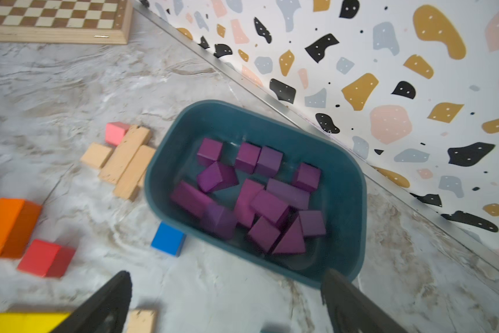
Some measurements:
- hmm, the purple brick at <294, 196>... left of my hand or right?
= right
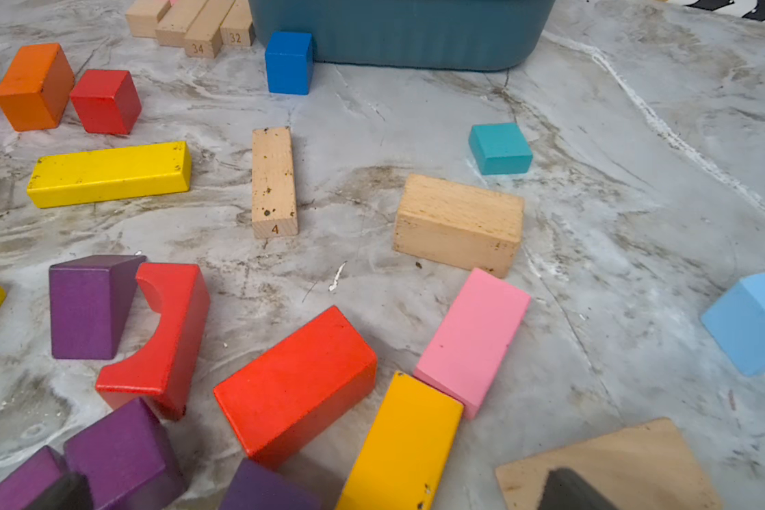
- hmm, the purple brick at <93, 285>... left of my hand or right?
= left
